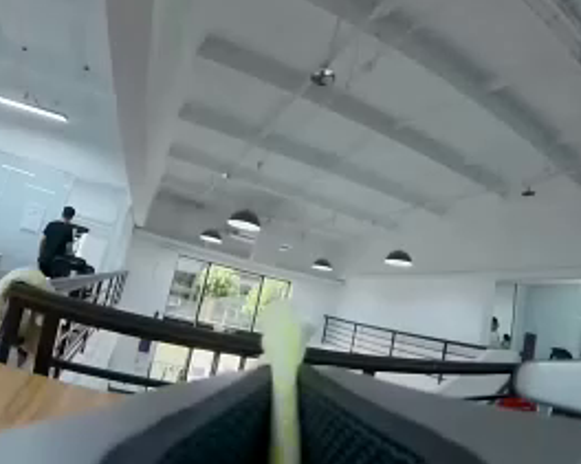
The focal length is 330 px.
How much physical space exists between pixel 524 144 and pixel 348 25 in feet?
9.92

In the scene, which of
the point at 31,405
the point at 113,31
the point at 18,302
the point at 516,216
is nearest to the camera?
the point at 31,405

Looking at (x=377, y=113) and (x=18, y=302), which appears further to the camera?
(x=377, y=113)

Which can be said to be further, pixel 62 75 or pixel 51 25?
pixel 62 75

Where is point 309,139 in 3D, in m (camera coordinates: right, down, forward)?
(0.295, -1.426, 4.983)

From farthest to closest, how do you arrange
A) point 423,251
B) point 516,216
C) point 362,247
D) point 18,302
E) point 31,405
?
point 362,247 → point 423,251 → point 516,216 → point 18,302 → point 31,405

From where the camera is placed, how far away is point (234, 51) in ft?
11.37

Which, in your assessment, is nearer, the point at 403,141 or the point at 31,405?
the point at 31,405

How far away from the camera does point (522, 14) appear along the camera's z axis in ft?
6.83

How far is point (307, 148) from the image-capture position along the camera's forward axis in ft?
17.15

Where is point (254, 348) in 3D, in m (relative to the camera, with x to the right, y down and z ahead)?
(-0.144, 0.476, 1.316)

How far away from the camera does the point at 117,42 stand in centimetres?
131.4

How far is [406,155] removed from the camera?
484.3 centimetres

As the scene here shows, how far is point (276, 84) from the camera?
12.100ft

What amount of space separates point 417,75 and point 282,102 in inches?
68.85

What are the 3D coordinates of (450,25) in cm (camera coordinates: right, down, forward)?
(142.6, -178.9, 244.8)

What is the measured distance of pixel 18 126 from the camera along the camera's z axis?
14.269 ft

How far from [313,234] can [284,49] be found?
4.57 m

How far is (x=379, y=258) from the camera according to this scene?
698.6 cm

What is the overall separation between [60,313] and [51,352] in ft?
0.51

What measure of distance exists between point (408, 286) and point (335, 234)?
1.94 m

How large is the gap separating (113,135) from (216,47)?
2.69 metres

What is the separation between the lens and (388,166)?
524.9cm
